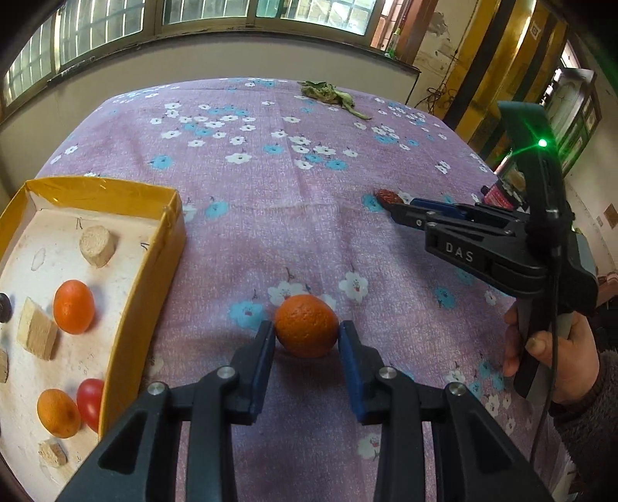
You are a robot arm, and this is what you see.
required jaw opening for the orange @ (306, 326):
3.2 cm.
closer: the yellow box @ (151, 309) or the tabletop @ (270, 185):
The yellow box.
